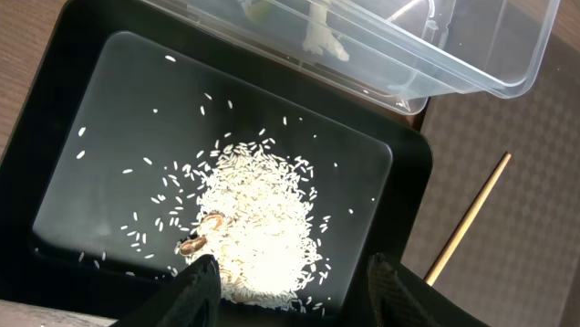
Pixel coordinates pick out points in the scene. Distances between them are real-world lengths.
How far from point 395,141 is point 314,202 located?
8.9cm

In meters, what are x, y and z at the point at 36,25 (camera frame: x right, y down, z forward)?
(-0.167, -0.091, 0.194)

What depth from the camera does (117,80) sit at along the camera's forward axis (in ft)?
0.675

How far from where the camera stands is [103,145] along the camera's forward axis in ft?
0.676

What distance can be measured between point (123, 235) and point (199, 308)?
0.168 m

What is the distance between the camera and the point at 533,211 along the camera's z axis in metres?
0.327

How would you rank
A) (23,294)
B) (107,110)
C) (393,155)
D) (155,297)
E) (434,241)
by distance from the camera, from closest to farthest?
1. (155,297)
2. (23,294)
3. (107,110)
4. (393,155)
5. (434,241)

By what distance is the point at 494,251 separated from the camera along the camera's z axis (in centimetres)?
31.4

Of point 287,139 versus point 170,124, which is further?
point 287,139

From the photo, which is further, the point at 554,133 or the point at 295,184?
the point at 554,133

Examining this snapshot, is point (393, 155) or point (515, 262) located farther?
point (515, 262)

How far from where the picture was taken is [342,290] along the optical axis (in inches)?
10.49

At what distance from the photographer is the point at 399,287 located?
7.0 cm

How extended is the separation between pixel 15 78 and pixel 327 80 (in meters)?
0.216

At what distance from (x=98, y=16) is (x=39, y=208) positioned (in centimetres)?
13.2

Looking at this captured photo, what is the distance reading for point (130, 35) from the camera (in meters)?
0.206

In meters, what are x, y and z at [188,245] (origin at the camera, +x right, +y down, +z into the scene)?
(-0.077, 0.062, 0.223)

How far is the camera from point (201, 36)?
0.192 meters

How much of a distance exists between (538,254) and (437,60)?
0.310 meters

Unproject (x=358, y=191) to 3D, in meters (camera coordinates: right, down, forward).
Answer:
(0.061, 0.025, 0.265)

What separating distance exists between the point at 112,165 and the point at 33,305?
9.1 cm

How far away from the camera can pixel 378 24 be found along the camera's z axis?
150 mm

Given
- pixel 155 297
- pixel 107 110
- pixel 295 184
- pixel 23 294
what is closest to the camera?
pixel 155 297
